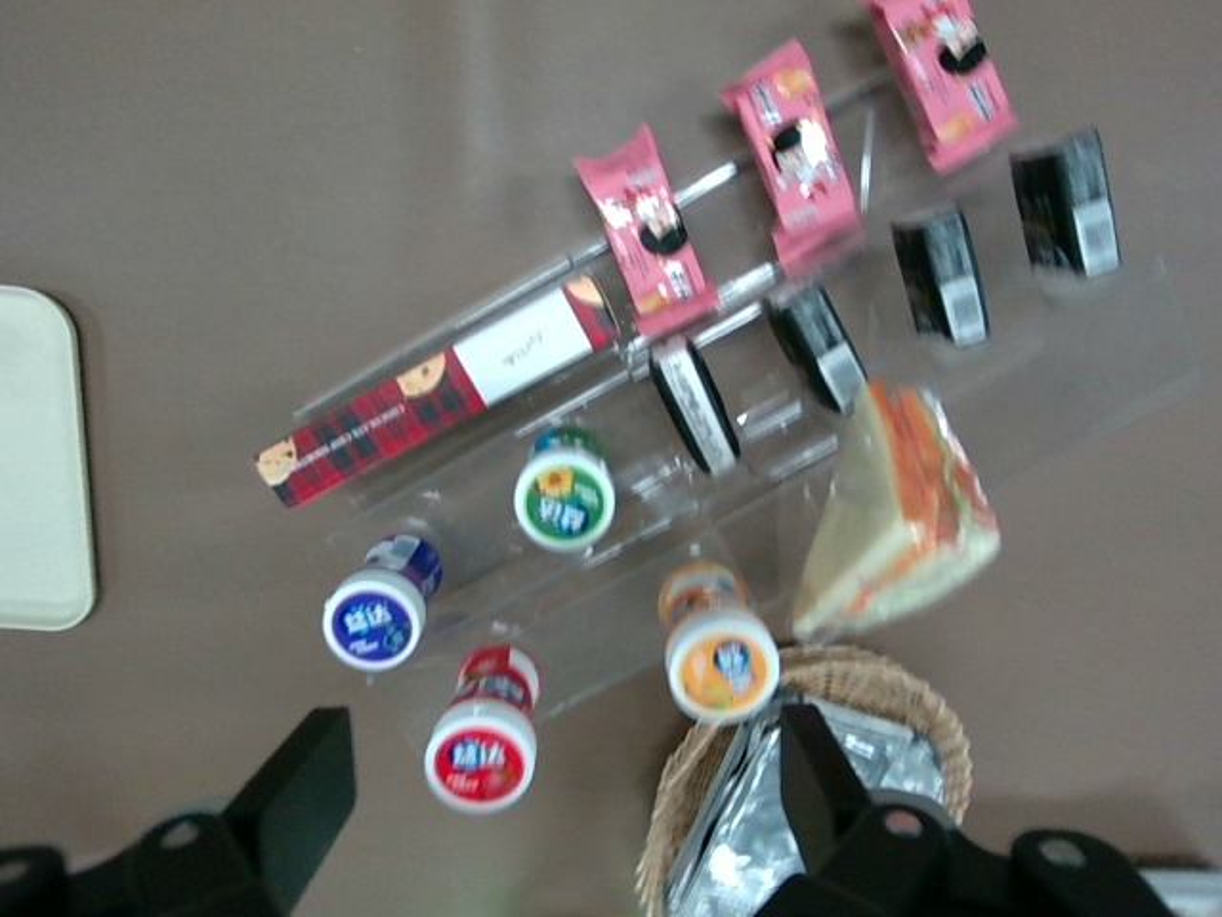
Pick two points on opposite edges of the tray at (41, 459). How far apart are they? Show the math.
Real size ≈ 26.7 cm
Edges: (50, 297), (50, 631)
Apparent size = 631 - 297 = 334 px
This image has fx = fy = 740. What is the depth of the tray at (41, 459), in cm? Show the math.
Distance = focal length * real size / apparent size = 740 * 26.7 / 334 = 59.2 cm
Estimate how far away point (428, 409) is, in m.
0.444
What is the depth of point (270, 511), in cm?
57.4
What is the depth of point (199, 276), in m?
0.532
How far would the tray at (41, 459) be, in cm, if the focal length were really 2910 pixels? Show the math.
Distance = focal length * real size / apparent size = 2910 * 26.7 / 334 = 232.6 cm
